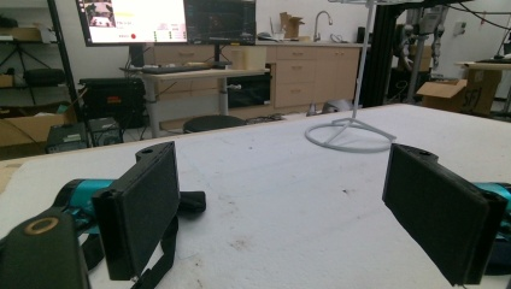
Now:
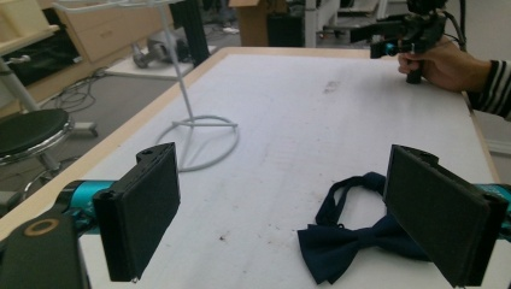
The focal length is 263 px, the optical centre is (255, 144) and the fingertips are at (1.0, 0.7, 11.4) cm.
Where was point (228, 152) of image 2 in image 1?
[378, 150]
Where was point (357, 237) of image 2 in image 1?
out of view
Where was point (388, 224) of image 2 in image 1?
out of view
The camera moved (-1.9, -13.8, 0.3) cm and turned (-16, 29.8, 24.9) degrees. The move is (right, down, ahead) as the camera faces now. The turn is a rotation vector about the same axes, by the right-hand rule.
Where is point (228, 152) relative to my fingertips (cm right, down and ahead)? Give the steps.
Match in image 1: (378, 150)
Lens distortion: small
Corrected for the turn = (378, 150) rotated by (16, -29.8, -24.9) degrees = (214, 56)
Shift in y = 56 - 152 = -96 px
Pixels from centre = 56 - 144 = -88 px
Depth = (focal length * move down - pixels from centre * move ahead) / shift = (263 * (-13.8) - (-88) * 0.3) / (-96) = (-3629.4 - (-26.4)) / (-96) = -3603 / (-96) = 37.5 cm
Right of the camera = (x - centre x) * depth / focal length = (228 - 255) * 37.5 / 263 = -3.8 cm
Down from the camera = (y - centre y) * depth / focal length = (152 - 144) * 37.5 / 263 = 1.1 cm
From the fingertips = (right, down, depth) - fingertips = (-3.8, 1.1, 37.5) - (1.0, 0.7, 11.4) = (-4.8, 0.4, 26.1) cm
Is that point where the fingertips would close? no
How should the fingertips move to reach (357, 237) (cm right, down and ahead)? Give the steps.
Match in image 1: out of view, so can't triangulate
Depth by eye: about 23.6 cm
Right of the camera: about 9.2 cm
Down from the camera: about 8.5 cm
From the fingertips = (right, down, depth) - fingertips = (9.2, 8.5, 23.6) - (1.0, 0.7, 11.4) = (8.2, 7.8, 12.2) cm
Is that point where the fingertips would close? no
